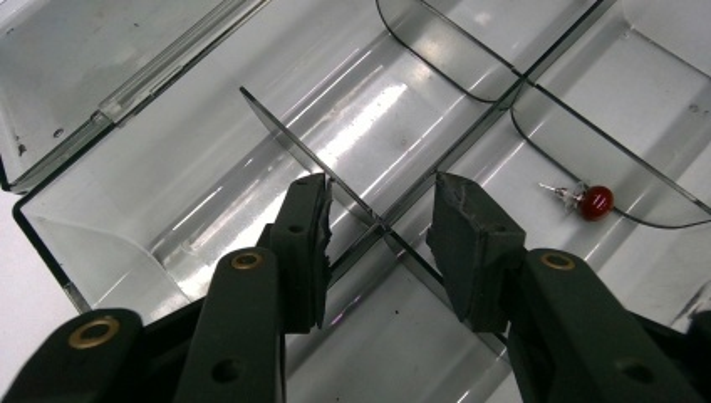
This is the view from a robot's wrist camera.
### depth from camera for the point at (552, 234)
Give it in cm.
11.5 cm.

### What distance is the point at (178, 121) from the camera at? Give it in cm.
13.7 cm.

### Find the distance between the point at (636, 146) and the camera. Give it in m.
0.120 m.

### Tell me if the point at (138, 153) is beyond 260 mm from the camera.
No.

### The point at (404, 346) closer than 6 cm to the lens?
No.

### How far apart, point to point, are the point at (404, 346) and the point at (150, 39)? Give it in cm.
15.5 cm.

